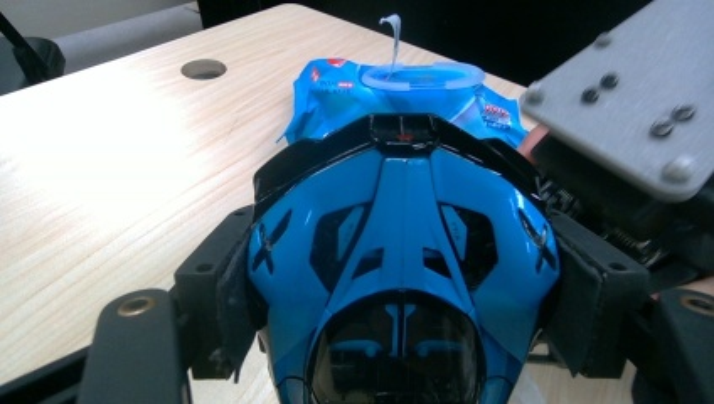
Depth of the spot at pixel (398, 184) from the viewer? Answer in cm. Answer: 6.8 centimetres
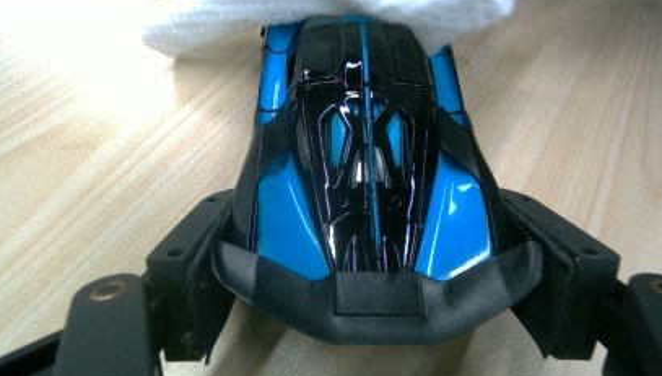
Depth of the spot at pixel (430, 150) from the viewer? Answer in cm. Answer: 8.2 centimetres
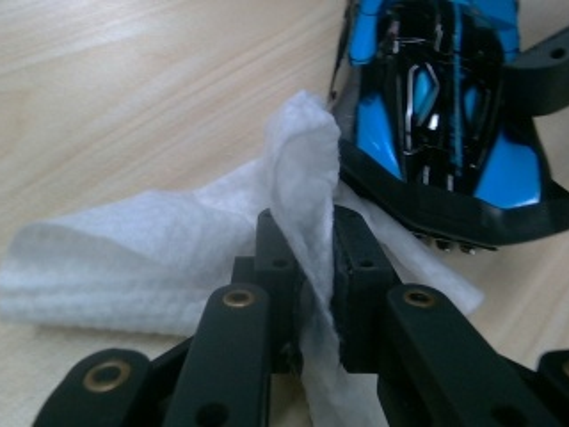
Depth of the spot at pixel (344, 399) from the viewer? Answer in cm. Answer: 8.3 centimetres
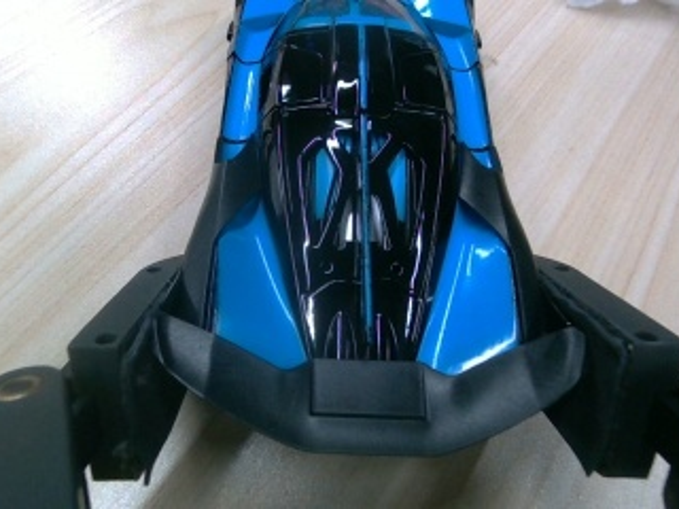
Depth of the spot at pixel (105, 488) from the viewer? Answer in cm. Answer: 7.9 centimetres
